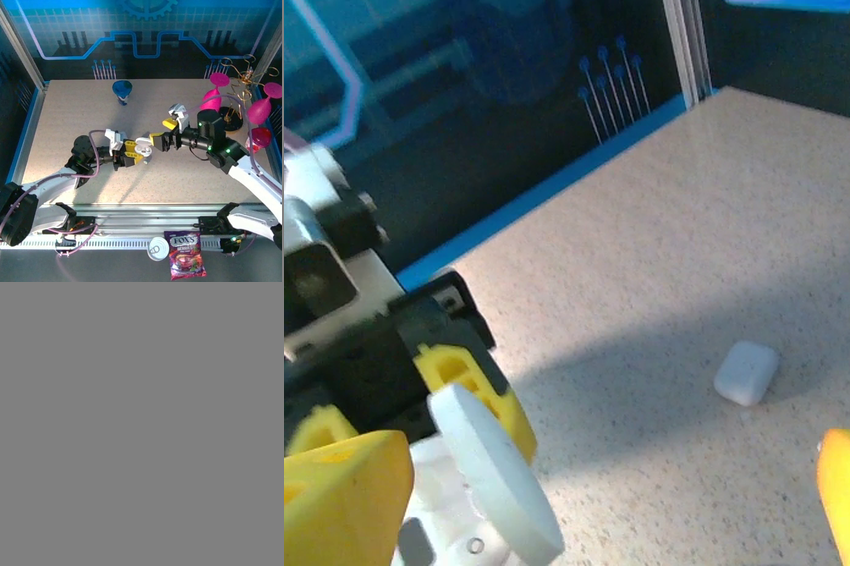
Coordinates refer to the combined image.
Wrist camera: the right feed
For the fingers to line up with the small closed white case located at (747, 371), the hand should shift 12.0 cm right.
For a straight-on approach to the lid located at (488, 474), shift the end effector 3.1 cm left and 2.6 cm down.
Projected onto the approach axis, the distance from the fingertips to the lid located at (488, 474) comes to 1.8 cm.
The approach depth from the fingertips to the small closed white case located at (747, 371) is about 26.7 cm.
